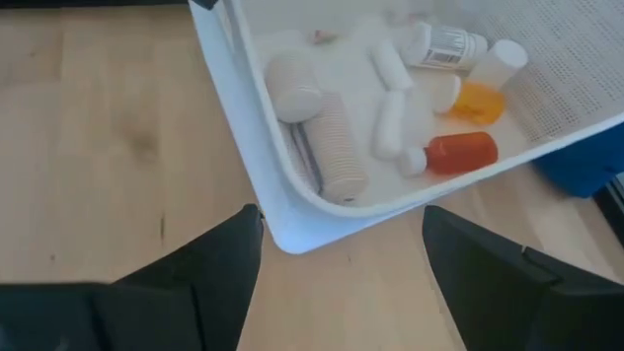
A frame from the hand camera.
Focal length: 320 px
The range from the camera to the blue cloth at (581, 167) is 332 millimeters.
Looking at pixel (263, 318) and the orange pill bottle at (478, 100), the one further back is the orange pill bottle at (478, 100).
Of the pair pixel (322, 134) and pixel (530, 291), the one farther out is pixel (322, 134).
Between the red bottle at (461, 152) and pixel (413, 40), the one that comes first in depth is the red bottle at (461, 152).
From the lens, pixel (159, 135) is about 322 millimeters away.
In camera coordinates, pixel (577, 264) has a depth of 339 millimeters.
